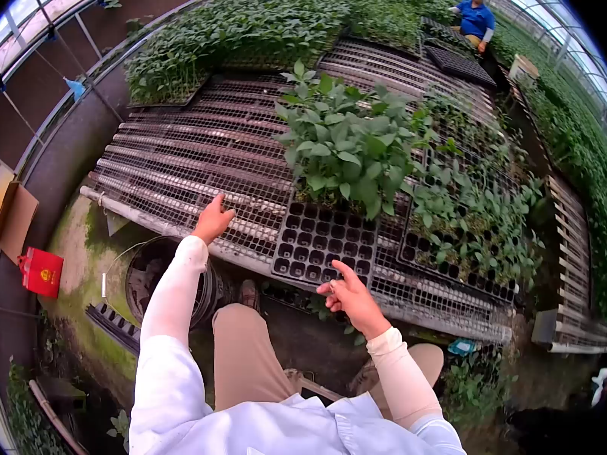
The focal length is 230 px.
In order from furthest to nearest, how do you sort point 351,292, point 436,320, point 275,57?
point 275,57, point 436,320, point 351,292

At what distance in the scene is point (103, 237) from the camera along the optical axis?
41.25 inches

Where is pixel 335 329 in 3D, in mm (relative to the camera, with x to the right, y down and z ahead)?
(134, 412, 885)

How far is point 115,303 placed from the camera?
0.919 meters

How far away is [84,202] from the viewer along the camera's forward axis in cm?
113.3

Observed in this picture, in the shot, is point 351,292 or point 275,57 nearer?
point 351,292

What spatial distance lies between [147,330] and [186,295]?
92 mm

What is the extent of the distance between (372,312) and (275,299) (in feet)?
1.871

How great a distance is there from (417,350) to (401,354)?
229 mm

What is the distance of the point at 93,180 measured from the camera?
85.5 centimetres

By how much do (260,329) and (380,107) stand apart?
65.5 cm

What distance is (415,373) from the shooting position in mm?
321

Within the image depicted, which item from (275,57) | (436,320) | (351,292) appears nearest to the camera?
(351,292)

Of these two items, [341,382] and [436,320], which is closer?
[436,320]

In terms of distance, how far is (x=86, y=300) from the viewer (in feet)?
2.881

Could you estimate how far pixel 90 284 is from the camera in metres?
0.931

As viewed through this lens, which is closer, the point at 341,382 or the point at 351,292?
the point at 351,292

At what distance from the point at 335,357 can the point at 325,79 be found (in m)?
0.960

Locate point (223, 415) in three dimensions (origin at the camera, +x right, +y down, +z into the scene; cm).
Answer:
(-7.9, 19.4, 17.1)

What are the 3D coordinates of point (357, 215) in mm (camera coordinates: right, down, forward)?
(160, -35, 679)

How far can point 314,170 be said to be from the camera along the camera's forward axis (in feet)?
1.794

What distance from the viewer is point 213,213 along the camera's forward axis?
1.595 ft

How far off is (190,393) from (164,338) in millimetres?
89
